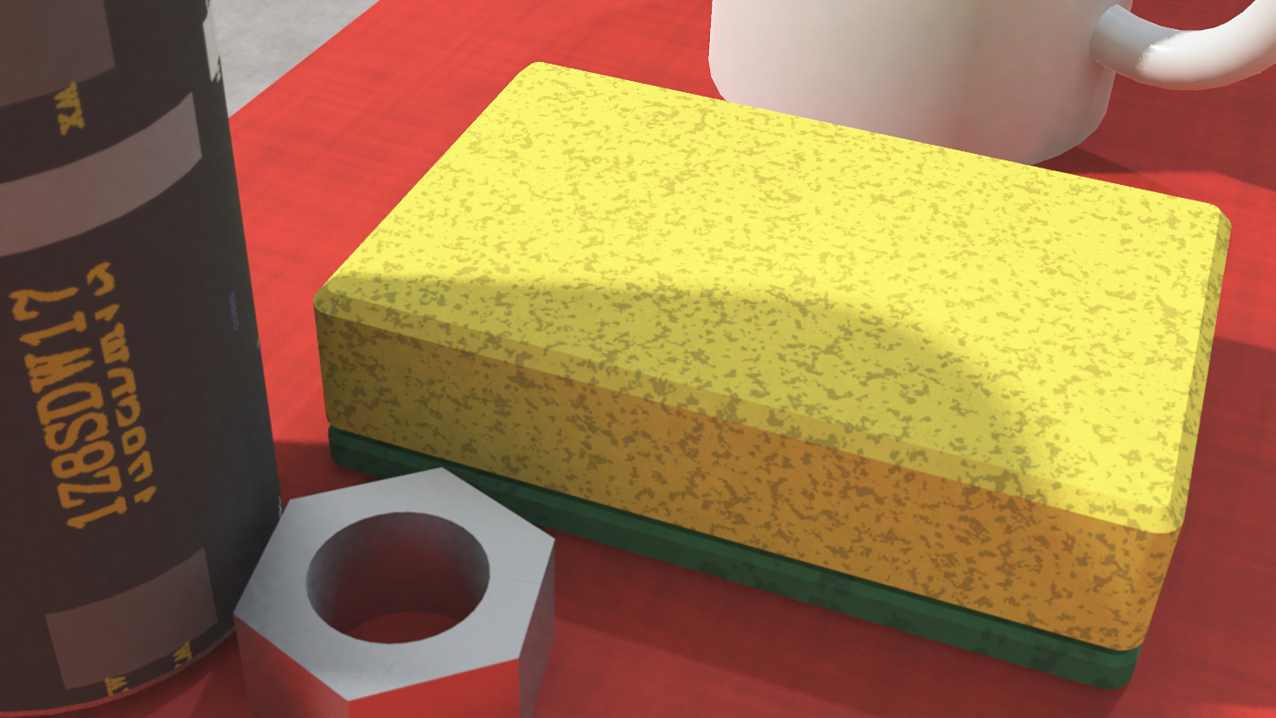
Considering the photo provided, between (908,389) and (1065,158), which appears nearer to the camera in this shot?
(908,389)

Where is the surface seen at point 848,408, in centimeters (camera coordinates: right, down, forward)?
(2.5, 0.6, 19.1)

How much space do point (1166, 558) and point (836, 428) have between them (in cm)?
3.9

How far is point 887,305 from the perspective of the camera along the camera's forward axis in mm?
208

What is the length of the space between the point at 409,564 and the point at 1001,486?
71mm

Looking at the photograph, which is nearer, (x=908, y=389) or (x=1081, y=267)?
(x=908, y=389)

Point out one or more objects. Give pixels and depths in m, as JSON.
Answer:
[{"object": "nut", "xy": [394, 570], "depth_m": 0.198}]

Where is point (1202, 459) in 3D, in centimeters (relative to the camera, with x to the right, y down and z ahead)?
(8.0, 1.4, 23.1)

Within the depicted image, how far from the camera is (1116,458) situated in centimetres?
18.6

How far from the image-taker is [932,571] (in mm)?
194

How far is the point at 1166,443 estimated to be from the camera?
7.42 inches

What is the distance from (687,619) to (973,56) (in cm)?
12.0

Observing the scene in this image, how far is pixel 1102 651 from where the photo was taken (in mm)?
194

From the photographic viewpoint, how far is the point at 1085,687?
0.197m

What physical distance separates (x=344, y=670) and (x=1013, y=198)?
0.115 m

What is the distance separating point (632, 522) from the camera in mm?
209

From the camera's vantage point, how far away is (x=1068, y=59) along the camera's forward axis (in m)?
0.281

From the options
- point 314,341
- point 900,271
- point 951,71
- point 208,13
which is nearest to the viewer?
point 208,13
